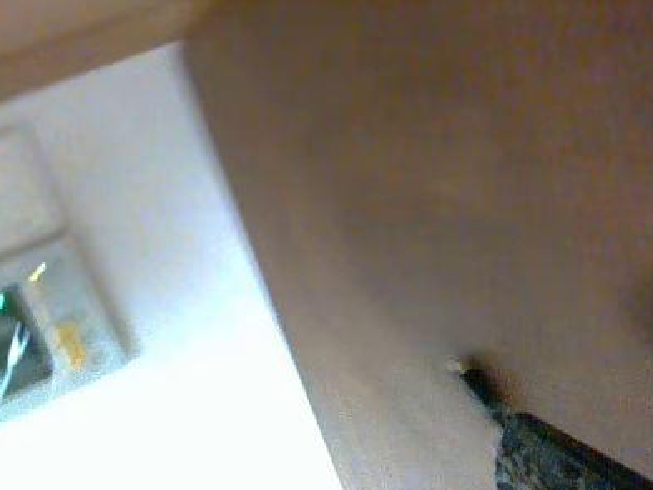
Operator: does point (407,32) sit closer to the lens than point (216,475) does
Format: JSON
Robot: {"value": true}
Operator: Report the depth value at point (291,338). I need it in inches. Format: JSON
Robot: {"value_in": 17.9}
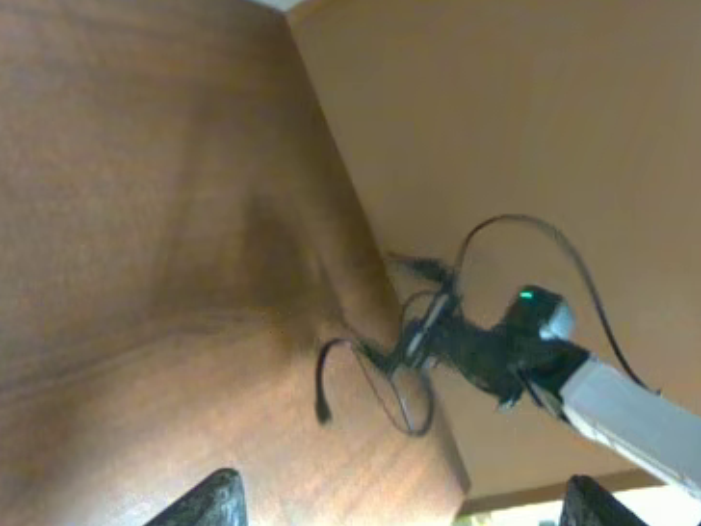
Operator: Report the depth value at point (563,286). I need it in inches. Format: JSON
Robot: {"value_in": 33.8}
